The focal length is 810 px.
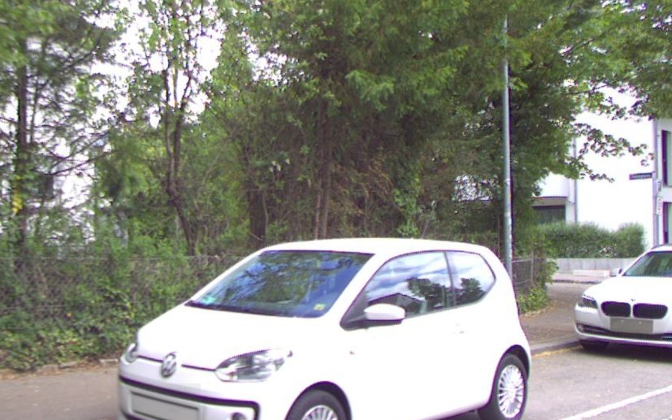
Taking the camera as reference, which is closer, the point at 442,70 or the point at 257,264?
the point at 257,264

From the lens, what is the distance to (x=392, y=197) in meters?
12.4

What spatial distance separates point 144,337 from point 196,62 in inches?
249

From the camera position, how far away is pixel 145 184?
346 inches

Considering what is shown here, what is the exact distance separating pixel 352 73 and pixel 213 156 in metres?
2.04

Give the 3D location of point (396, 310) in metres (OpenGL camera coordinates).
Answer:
(0.37, -0.62, -5.35)

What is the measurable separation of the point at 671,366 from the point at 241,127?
20.4ft

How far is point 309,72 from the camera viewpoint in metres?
10.3

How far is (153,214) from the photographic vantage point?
35.0ft

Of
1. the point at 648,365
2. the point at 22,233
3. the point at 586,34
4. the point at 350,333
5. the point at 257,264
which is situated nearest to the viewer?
the point at 350,333

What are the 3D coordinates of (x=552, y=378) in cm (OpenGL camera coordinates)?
(223, -172, -914)

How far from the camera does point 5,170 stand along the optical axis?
8.17 m

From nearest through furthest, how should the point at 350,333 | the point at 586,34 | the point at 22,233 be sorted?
the point at 350,333 < the point at 22,233 < the point at 586,34

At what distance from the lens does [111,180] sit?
8795 millimetres

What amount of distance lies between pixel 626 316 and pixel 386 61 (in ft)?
14.5

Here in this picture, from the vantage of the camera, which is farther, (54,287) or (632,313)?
(632,313)

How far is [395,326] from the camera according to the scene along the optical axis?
220 inches

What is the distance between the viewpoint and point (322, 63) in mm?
11152

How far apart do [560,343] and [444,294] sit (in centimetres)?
583

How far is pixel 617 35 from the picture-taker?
655 inches

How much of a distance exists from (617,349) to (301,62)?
5615 millimetres

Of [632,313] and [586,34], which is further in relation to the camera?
[586,34]

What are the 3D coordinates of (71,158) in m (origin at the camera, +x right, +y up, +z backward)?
(-3.08, 0.58, -9.06)
